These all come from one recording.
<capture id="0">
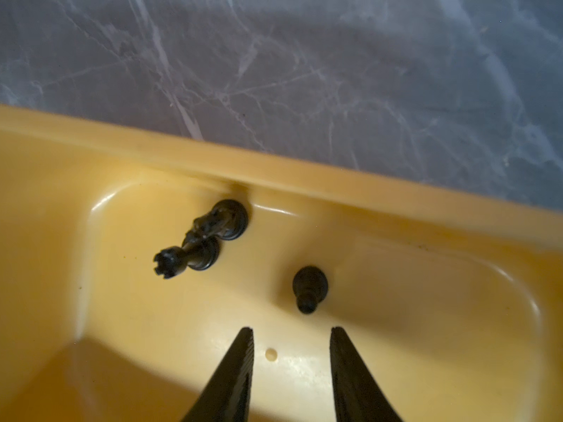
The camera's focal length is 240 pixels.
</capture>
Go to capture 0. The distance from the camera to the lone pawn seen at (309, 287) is 3.9in.
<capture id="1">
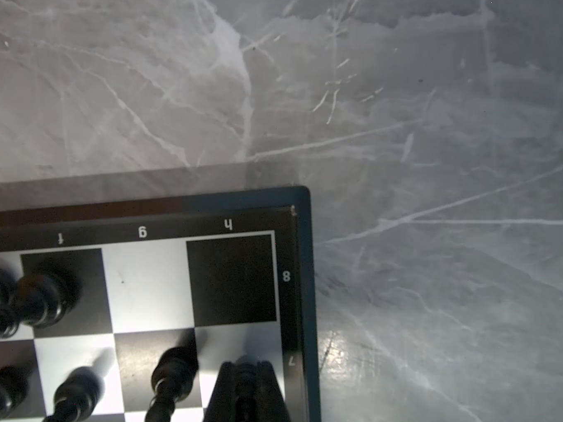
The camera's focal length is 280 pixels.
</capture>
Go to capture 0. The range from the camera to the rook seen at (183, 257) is 3.8in.
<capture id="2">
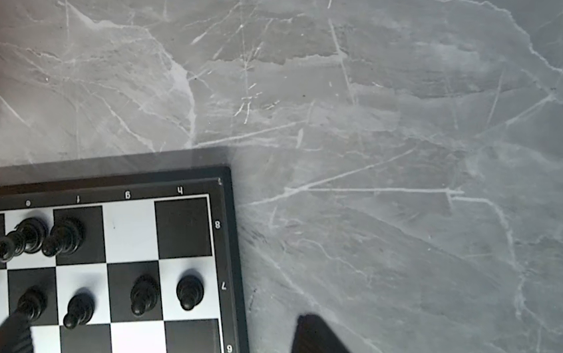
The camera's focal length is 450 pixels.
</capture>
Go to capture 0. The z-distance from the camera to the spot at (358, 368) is 2.8in.
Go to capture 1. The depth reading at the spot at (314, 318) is 4.3in.
